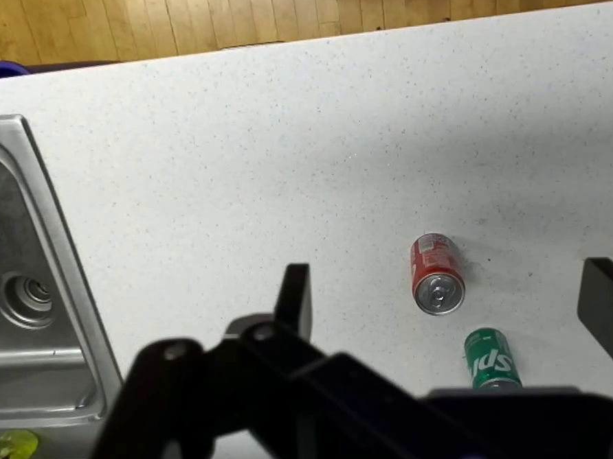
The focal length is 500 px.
In camera coordinates, the red can located at (436, 273) has a depth of 52.4cm.
Looking through the camera, pixel (493, 347) is about 61.5cm away.
Straight-line distance, pixel (367, 184) to the red can located at (436, 273): 14.3cm.
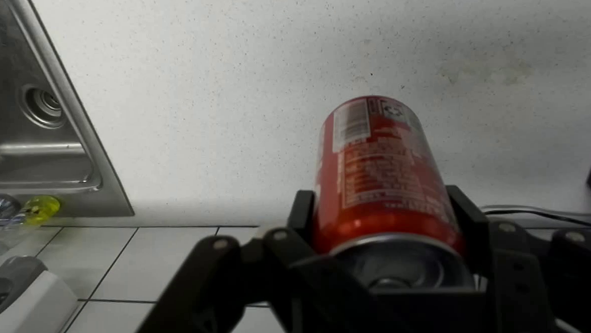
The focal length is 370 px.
In camera coordinates, the can located at (377, 161) has a depth of 14.2cm.
Looking through the camera, pixel (16, 54) is about 81.5cm away.
Straight-line distance, the can located at (377, 161) to pixel (17, 317): 70.2cm.
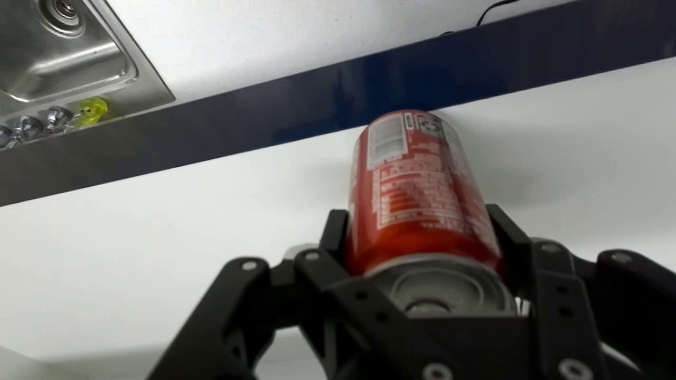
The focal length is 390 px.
In camera coordinates, pixel (178, 205) has a depth of 25.0cm.
Looking through the camera, the red can located at (417, 184) is about 14.2cm away.
Straight-line distance, pixel (177, 198) to the red can located at (417, 184): 16.8cm.
